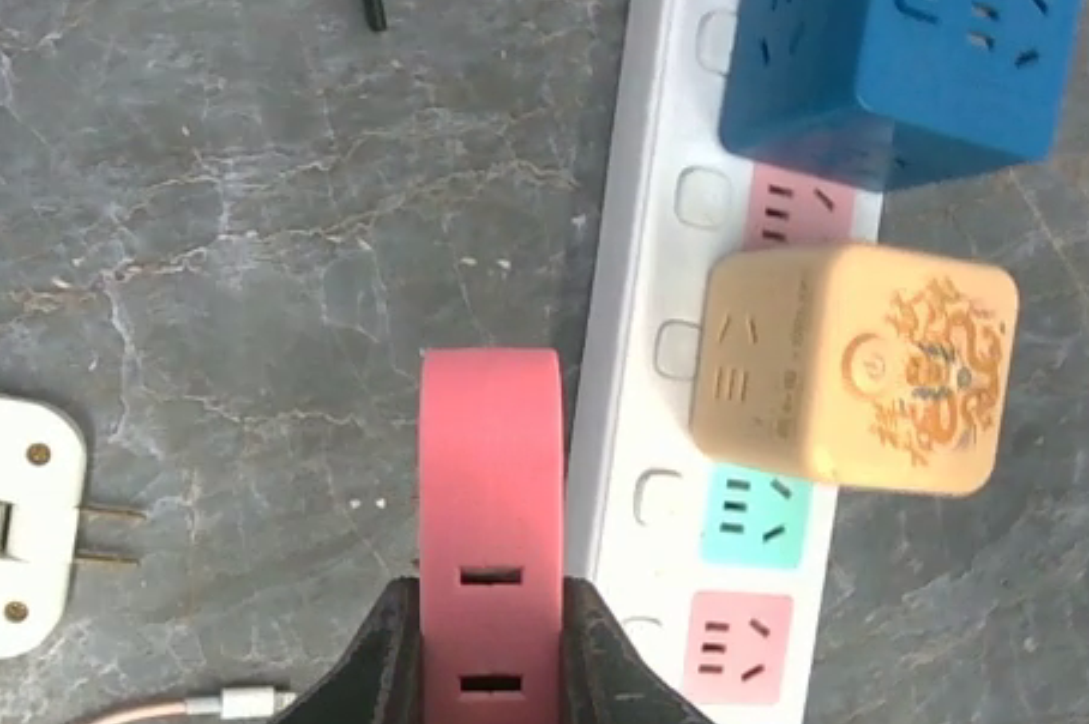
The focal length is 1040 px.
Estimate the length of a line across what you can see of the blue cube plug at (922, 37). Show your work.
Real span ≈ 8.1 cm
Opposite edges: (739, 6), (1068, 62)
Span in pixels = √((1068 - 739)² + (62 - 6)²) = 334 px
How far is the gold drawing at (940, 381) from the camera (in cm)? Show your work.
Real span ≈ 4.2 cm
Opposite edges: (928, 463), (955, 286)
Span in pixels = √((955 - 928)² + (463 - 286)²) = 179 px
Depth = focal length × real span / span in pixels = 1040 × 4.2 / 179 = 24.4 cm
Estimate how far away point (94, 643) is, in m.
0.279
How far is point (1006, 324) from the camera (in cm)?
24.8
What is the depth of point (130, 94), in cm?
26.5
